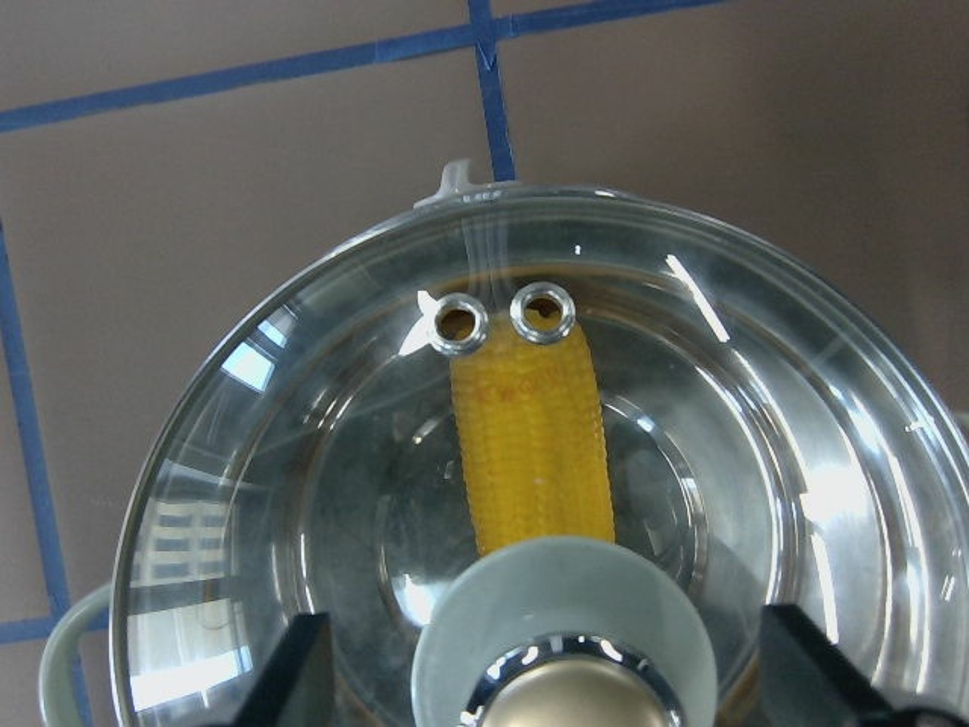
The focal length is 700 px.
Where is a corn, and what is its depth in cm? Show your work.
Position in the image: (526, 397)
Edges: (460, 439), (601, 423)
Size in the image = √((601 - 460)² + (439 - 423)²) = 142 px
Actual size ≈ 4.9 cm
Distance = focal length · actual size / size in the image = 700 · 4.9 / 142 = 24.2 cm
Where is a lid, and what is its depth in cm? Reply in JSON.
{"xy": [789, 465], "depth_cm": 24.3}
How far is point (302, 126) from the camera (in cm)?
32.1
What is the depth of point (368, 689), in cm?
27.4
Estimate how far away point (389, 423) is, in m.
0.27
